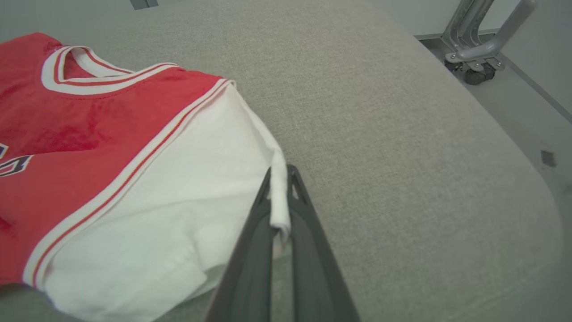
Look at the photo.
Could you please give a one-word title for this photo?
Jersey

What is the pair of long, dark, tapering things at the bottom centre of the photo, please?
They are the fingers of a gripper.

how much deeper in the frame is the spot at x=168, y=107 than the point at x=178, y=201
3.6 centimetres

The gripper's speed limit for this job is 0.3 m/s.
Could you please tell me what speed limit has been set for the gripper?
0.3 m/s

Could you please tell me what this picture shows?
A dark gripper holds the edge of a red and white garment that is lying on a grey tabletop.

